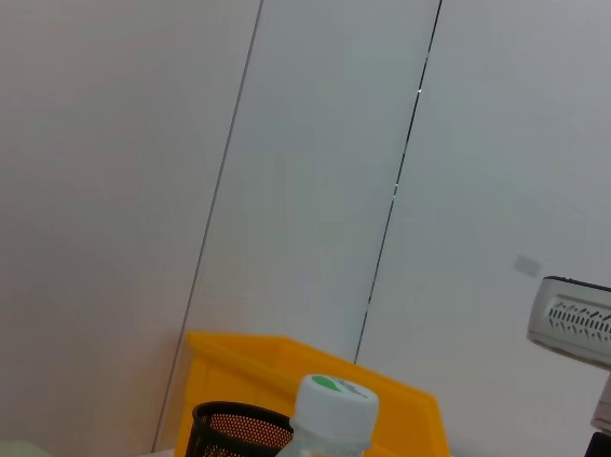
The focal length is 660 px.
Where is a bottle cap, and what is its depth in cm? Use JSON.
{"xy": [334, 405], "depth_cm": 24.5}
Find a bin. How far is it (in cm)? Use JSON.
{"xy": [286, 361], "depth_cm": 68.7}
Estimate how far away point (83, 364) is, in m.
0.539
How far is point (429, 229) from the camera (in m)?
0.946
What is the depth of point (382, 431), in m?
0.606
